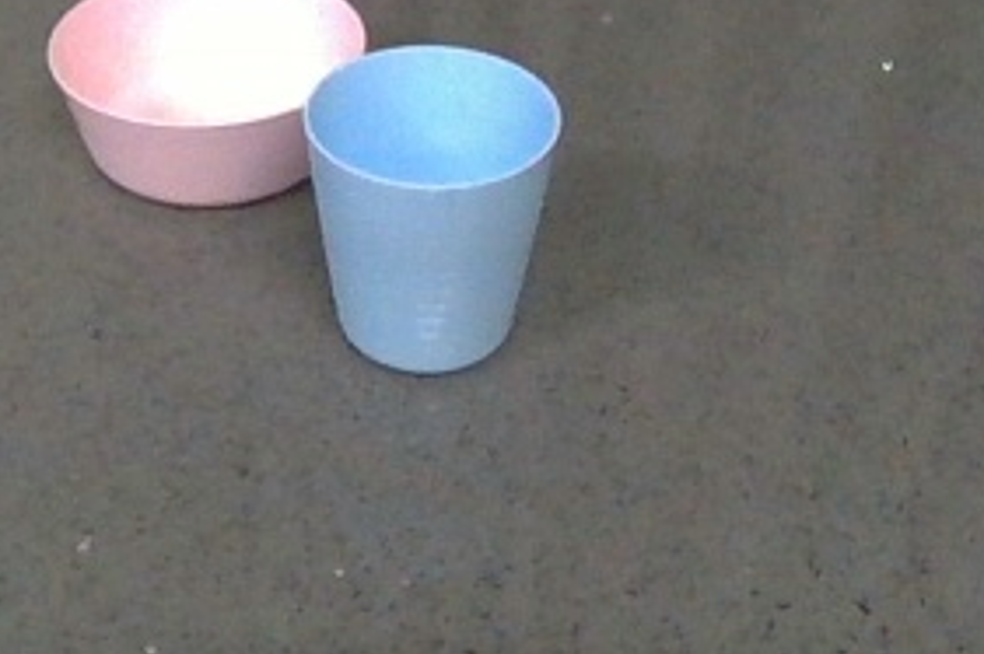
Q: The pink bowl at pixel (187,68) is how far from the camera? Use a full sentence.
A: The camera is separated from the pink bowl at pixel (187,68) by 57.7cm.
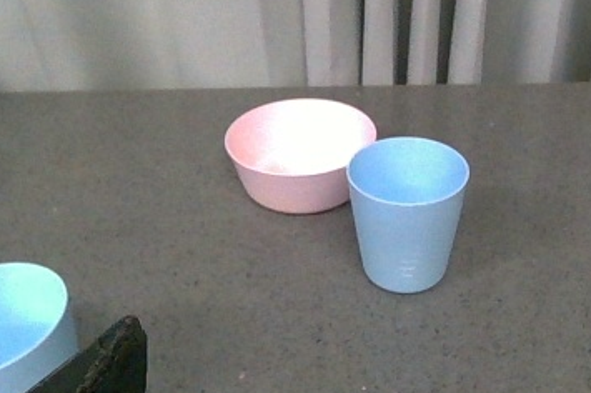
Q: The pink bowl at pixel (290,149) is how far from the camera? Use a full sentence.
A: The camera is separated from the pink bowl at pixel (290,149) by 57.7cm.
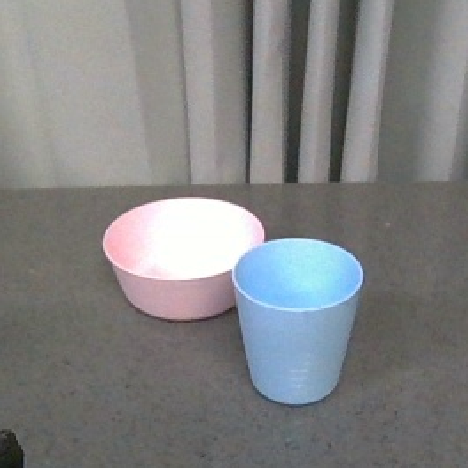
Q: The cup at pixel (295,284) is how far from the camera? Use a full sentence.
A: The camera is separated from the cup at pixel (295,284) by 45.5cm.
